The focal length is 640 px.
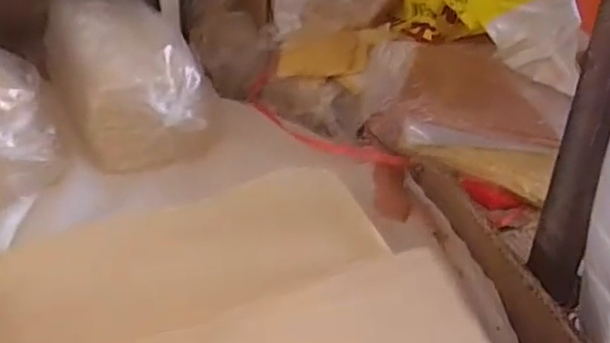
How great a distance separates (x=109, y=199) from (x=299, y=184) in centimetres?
22.2

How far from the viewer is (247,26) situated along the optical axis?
3.332 ft

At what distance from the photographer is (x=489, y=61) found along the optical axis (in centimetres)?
84.9

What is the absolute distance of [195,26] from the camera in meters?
1.009

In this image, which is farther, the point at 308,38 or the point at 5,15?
the point at 5,15

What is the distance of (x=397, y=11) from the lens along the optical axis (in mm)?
1087

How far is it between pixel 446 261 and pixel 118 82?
0.427m

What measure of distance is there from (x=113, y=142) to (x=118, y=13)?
163mm

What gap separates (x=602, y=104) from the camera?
49.0 centimetres

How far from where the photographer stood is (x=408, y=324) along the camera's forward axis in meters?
0.472

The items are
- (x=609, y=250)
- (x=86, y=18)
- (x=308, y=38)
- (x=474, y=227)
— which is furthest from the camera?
(x=308, y=38)

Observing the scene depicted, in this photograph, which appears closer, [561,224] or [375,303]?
[375,303]

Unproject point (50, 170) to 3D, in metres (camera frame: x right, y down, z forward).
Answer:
(-0.289, -0.002, 0.779)

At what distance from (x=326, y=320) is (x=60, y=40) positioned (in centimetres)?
58.3

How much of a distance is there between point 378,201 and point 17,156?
0.393 metres

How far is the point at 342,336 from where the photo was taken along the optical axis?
487mm

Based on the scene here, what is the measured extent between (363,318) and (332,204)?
0.166 metres

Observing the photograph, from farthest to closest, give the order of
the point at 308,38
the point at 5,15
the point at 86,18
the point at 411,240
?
1. the point at 5,15
2. the point at 308,38
3. the point at 86,18
4. the point at 411,240

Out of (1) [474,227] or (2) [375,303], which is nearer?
(2) [375,303]

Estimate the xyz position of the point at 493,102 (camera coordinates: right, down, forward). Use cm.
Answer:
(23.7, -8.6, 78.2)

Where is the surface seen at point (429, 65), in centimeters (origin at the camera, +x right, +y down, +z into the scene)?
(16.7, -14.2, 84.6)

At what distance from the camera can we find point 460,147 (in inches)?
29.40

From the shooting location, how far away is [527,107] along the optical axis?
2.521 feet
